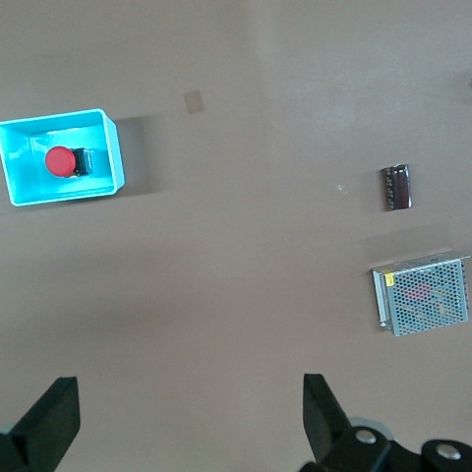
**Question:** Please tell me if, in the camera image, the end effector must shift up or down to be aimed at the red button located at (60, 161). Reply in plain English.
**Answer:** Head up to aim at the red button located at (60, 161).

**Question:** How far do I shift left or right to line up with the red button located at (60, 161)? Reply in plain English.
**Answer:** Looks like 0.191 metres left.

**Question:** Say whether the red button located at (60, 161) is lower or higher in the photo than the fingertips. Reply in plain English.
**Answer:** The red button located at (60, 161) is higher in the photo.

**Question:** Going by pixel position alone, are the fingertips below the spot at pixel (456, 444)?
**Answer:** No.

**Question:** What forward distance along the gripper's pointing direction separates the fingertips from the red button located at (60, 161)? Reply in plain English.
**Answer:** 0.335 metres in the pointing direction.

